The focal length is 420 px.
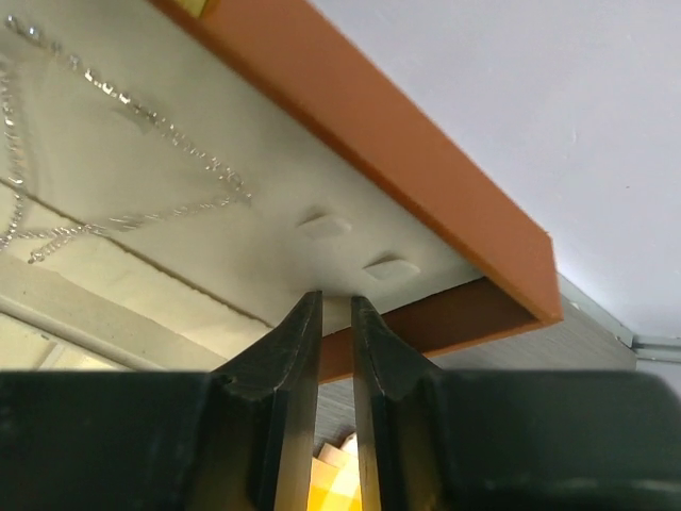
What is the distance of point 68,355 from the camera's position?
221 mm

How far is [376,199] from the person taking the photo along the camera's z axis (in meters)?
0.10

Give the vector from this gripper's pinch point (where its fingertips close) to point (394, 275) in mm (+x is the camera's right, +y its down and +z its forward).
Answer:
(18, -12, -27)

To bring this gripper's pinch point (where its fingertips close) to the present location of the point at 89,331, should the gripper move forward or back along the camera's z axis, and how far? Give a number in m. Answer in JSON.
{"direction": "forward", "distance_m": 0.028}

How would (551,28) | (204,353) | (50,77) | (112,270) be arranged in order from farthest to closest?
1. (551,28)
2. (204,353)
3. (112,270)
4. (50,77)

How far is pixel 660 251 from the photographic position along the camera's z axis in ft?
1.33

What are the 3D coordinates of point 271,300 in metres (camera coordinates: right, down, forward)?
(-0.027, 0.018, 0.161)

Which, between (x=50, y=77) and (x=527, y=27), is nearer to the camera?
(x=50, y=77)

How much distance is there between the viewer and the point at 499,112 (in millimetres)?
324

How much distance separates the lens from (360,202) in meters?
0.10

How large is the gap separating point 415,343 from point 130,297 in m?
0.12

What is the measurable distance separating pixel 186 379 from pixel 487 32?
0.983ft

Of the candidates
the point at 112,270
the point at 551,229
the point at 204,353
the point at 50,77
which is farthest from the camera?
the point at 551,229

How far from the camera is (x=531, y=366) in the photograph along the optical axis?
439 millimetres

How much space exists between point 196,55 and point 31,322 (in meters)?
0.15

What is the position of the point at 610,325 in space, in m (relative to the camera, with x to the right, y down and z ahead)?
(0.357, 0.093, 0.550)

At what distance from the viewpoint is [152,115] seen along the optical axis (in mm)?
97

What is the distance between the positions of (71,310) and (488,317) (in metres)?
0.17

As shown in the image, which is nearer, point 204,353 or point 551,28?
point 204,353

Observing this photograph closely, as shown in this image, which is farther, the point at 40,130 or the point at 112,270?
the point at 112,270

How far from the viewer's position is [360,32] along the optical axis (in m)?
0.30

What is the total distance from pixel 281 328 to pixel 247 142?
0.05 m

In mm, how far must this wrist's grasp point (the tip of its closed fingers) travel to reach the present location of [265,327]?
48

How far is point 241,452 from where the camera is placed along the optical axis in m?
0.05

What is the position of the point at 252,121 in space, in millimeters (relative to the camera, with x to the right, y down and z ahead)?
(-20, -29, 91)

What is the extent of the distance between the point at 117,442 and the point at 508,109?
1.132 feet

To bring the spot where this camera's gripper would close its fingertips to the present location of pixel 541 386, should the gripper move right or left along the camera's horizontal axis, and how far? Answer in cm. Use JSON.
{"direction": "right", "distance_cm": 1.9}
